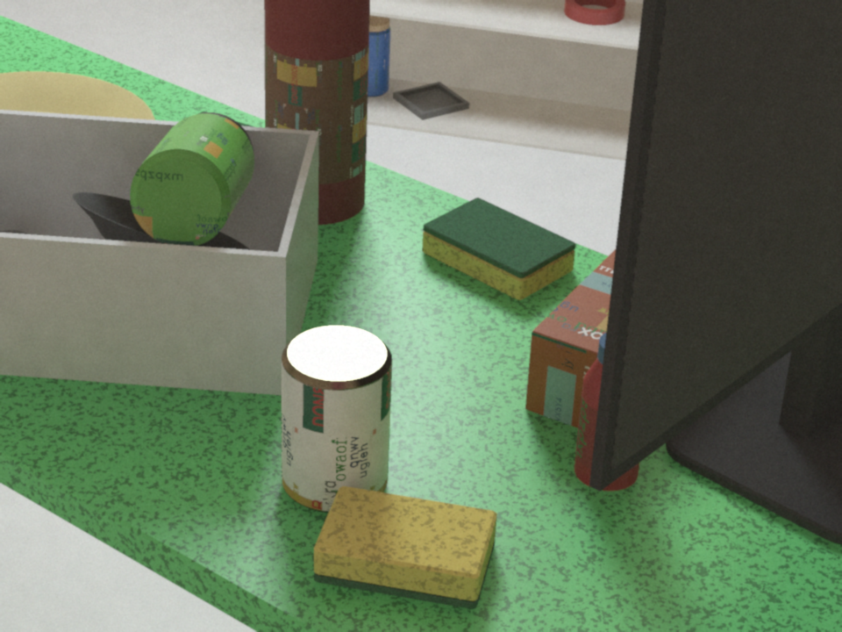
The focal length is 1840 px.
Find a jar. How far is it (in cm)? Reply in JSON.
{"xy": [193, 179], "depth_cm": 132.6}
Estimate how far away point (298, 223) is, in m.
1.376
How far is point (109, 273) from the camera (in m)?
1.326
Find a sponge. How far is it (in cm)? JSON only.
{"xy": [498, 247], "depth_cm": 151.5}
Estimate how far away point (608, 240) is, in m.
3.083
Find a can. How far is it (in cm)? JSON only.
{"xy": [334, 414], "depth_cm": 120.7}
